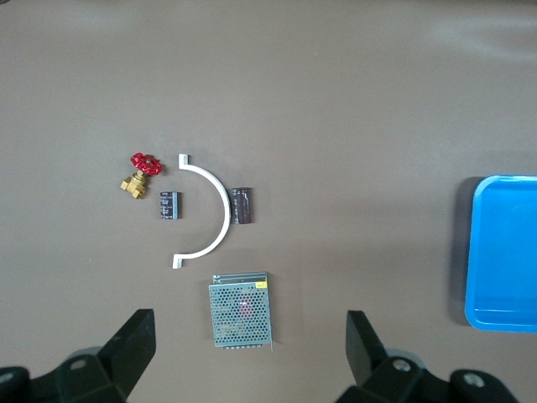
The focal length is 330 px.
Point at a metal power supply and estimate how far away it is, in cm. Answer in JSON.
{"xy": [239, 295], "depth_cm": 54.7}
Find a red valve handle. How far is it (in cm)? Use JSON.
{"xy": [148, 164], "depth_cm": 53.4}
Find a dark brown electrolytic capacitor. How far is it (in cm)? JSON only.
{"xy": [241, 193], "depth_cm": 56.2}
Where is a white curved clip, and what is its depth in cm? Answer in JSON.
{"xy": [183, 157], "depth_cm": 55.3}
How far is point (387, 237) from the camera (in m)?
0.571
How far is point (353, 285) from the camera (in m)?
0.579
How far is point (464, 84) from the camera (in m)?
0.550
